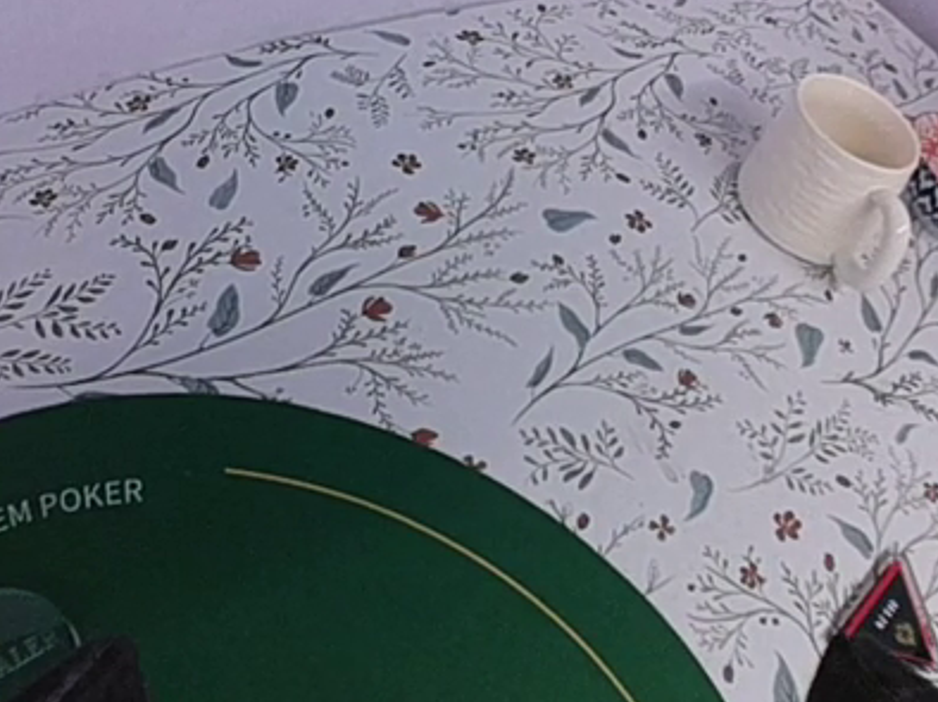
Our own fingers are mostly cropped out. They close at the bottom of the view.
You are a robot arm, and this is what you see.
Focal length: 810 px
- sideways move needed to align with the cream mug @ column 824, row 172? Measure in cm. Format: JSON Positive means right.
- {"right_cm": 20.0}
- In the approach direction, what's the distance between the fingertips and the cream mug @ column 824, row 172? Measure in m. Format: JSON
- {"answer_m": 0.362}
